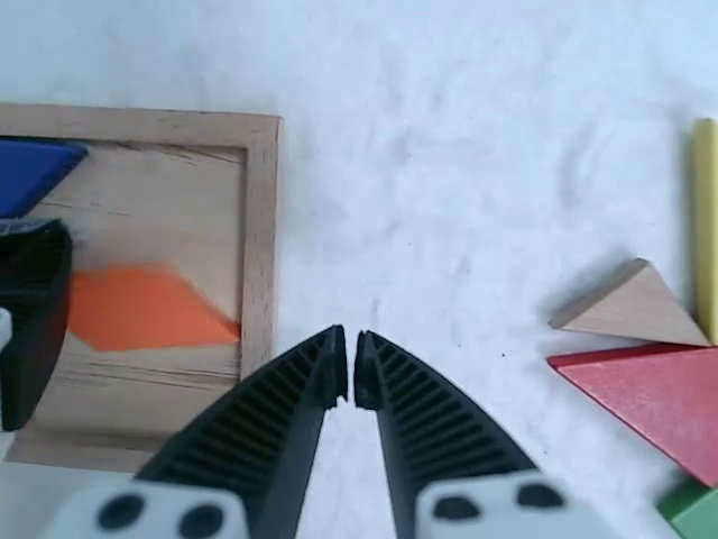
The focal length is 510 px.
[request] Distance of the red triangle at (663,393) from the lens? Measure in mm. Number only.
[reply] 156
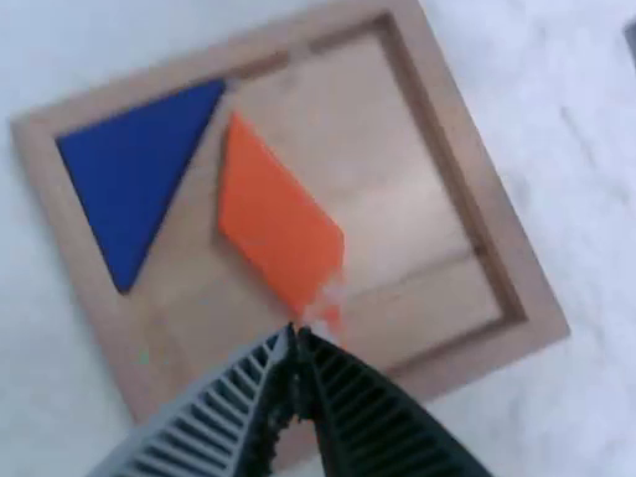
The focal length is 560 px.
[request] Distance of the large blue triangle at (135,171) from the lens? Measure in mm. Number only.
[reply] 139
